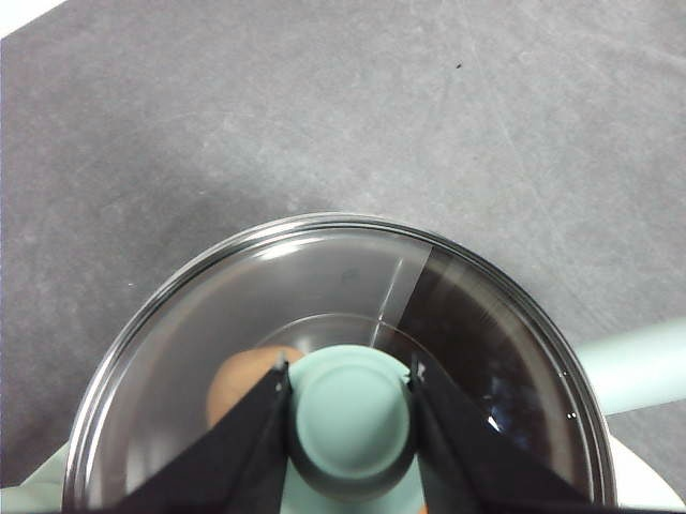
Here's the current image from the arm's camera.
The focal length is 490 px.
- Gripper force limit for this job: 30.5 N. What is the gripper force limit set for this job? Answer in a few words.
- 30.5 N
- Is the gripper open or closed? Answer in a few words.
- Closed around the knob
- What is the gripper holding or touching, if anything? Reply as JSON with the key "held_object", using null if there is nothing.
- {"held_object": "pale green lid knob"}
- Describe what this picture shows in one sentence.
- A close view from above of a pot with a clear lid, a pale green knob on the lid between two dark gripper fingers, and a rounded orange-brown item visible through the glass, all on a grey surface.
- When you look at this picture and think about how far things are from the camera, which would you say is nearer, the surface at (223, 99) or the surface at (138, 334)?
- The surface at (138, 334).
